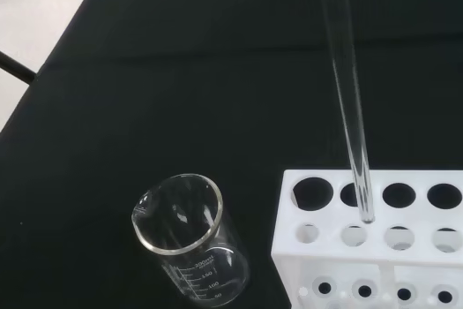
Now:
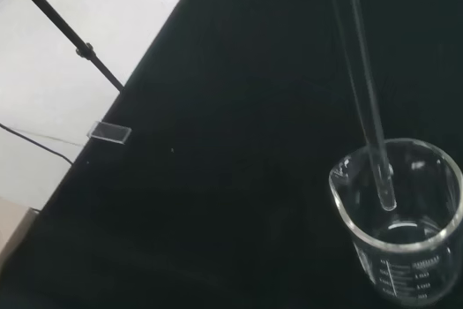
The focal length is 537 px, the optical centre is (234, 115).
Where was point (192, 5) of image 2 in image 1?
[37, 96]
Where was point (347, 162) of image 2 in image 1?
[145, 197]
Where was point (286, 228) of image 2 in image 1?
[120, 268]
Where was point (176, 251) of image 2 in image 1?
[27, 308]
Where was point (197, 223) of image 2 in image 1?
[45, 281]
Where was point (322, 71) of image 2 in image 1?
[147, 137]
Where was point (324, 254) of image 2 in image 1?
[150, 283]
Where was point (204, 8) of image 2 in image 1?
[47, 98]
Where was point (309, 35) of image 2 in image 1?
[136, 110]
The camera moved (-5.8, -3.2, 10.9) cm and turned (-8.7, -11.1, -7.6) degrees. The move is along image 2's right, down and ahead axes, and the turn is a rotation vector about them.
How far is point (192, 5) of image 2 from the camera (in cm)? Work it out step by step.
In image 1: (37, 96)
Lens distortion: small
Without the rotation = (37, 96) rotated by (8.7, 11.1, 7.6) degrees = (155, -2)
Disparity in x = 155 - 192 = -37 px
Pixels from centre = 155 - 234 = -79 px
Depth = (focal length * move right - pixels from centre * move ahead) / disparity = (537 * (-5.8) - (-79) * 10.9) / (-37) = (-3114.6 - (-861.1)) / (-37) = -2253.5 / (-37) = 60.9 cm
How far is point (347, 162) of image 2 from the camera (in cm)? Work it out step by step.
In image 1: (145, 197)
Lens distortion: small
Without the rotation = (145, 197) rotated by (8.7, 11.1, 7.6) degrees = (246, 109)
Disparity in x = 246 - 347 = -101 px
Pixels from centre = 246 - 234 = 12 px
Depth = (focal length * move right - pixels from centre * move ahead) / disparity = (537 * (-5.8) - 12 * 10.9) / (-101) = (-3114.6 - 130.8) / (-101) = -3245.4 / (-101) = 32.1 cm
